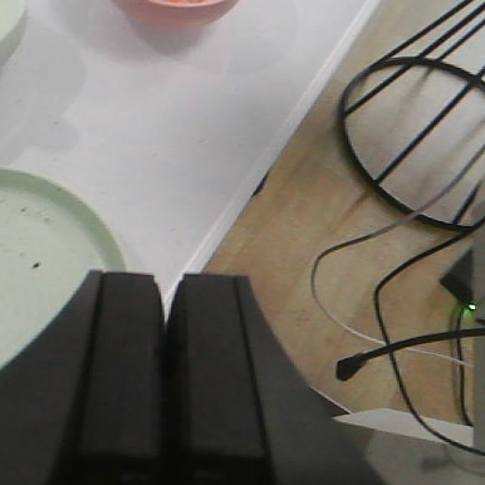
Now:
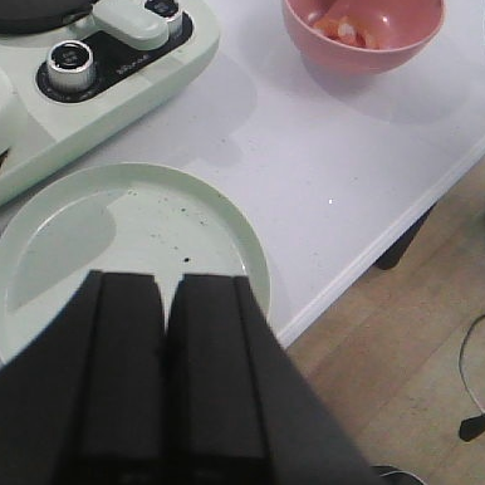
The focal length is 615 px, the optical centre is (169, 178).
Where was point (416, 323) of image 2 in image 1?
[288, 241]
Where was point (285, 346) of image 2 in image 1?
hidden
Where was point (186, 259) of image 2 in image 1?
[36, 265]
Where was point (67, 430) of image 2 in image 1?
on the gripper
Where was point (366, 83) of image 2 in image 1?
[195, 34]
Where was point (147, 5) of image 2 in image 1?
out of view
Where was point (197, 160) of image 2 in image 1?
[30, 149]
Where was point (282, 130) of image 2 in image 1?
[116, 99]
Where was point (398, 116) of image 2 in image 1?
[232, 64]
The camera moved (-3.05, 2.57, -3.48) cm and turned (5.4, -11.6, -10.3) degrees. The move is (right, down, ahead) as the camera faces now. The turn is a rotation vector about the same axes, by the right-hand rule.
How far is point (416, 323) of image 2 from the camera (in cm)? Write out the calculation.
In image 1: (288, 241)
Lens distortion: small
Without the rotation = (288, 241) rotated by (-5.4, 11.6, 10.3) degrees = (407, 340)
Shift in y = 340 - 323 = 17 px
Pixels from centre = 340 - 178 = 162 px
Depth = (focal length * move down - pixels from centre * move ahead) / shift = (615 * 2.57 - 162 * (-3.48)) / 17 = (1580.55 - (-563.76)) / 17 = 2144.31 / 17 = 126.1 cm
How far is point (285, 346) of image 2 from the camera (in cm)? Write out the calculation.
In image 1: hidden, so can't triangulate
Depth by eye: about 40.8 cm
